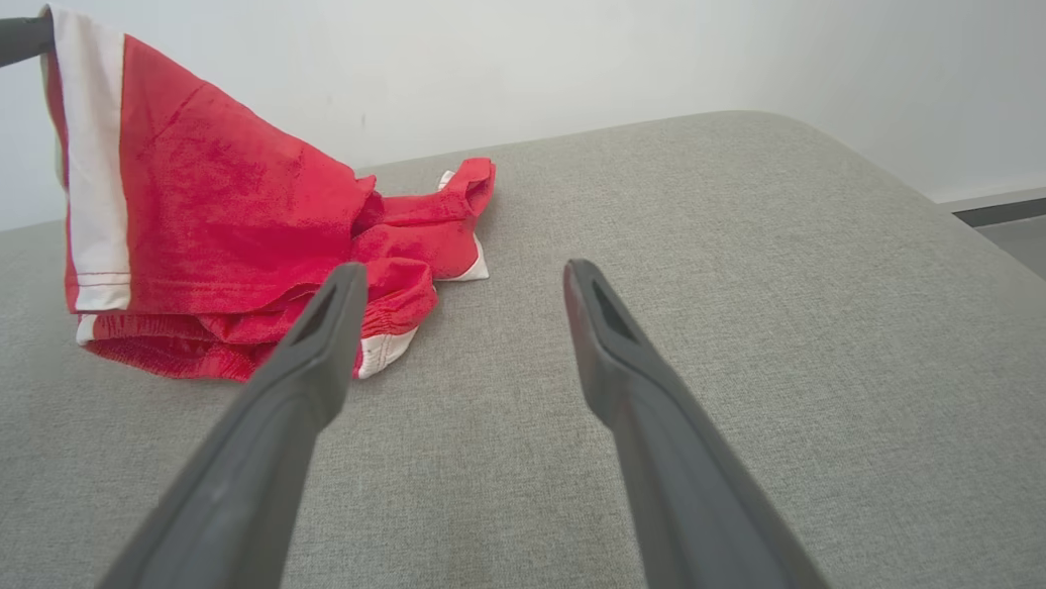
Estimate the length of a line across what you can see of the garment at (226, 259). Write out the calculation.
Real size ≈ 14.8 cm
Edges: (185, 376), (274, 128)
Size in pixels = √((274 − 185)² + (376 − 128)²) = 263 px
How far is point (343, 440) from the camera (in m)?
0.25
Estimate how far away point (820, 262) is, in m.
0.30
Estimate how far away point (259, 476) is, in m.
0.07
